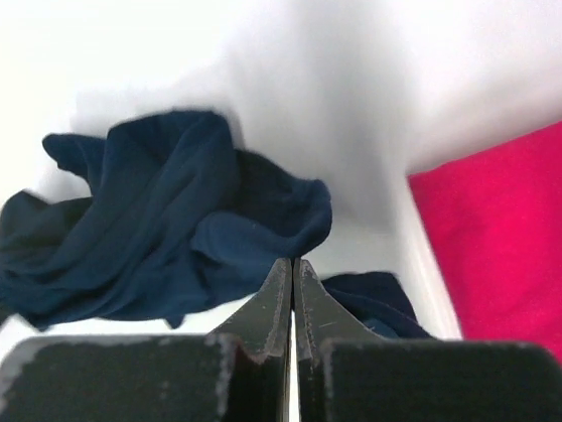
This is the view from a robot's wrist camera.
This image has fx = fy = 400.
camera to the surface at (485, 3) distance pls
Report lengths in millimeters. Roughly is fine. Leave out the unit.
275

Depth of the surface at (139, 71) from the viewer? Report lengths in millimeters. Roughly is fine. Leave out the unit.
422

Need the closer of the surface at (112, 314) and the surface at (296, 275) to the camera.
surface at (296, 275)

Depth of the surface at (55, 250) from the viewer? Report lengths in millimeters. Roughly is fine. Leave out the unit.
367

